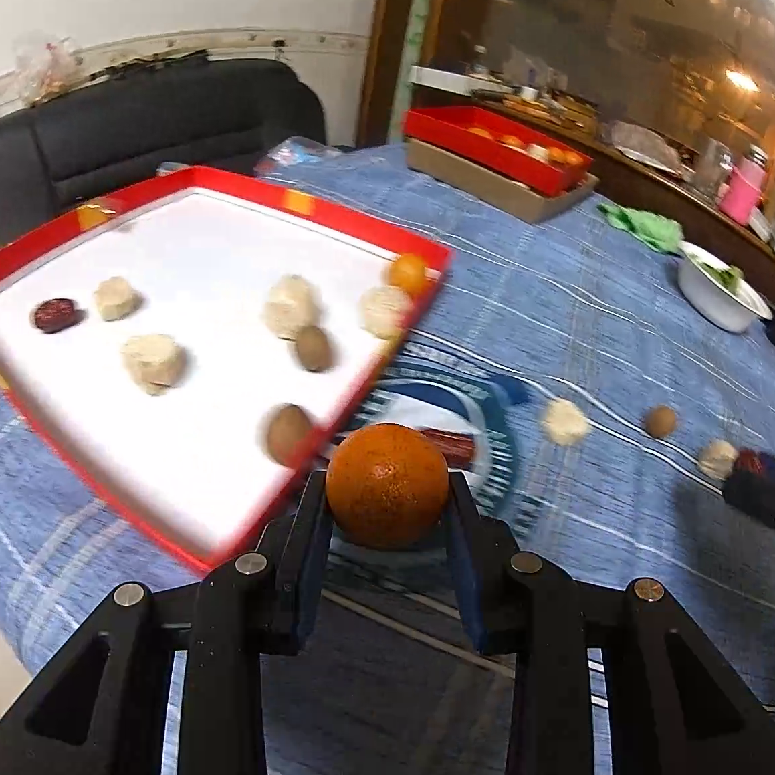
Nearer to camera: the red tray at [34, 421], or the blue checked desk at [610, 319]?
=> red tray
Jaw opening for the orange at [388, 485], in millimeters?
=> 32
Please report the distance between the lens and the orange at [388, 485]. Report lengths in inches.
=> 3.9
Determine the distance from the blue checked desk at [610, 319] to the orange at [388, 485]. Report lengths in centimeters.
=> 30.4
